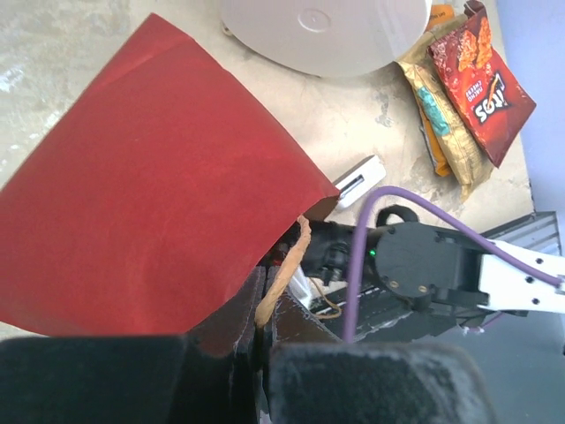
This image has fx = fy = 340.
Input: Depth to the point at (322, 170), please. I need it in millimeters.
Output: 530 millimeters
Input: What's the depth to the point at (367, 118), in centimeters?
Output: 56.6 centimeters
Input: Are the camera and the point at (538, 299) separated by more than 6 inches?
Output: yes
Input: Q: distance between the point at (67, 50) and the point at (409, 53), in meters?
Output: 0.463 meters
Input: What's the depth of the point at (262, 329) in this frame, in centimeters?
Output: 8.2 centimeters
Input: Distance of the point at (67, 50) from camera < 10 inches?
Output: no
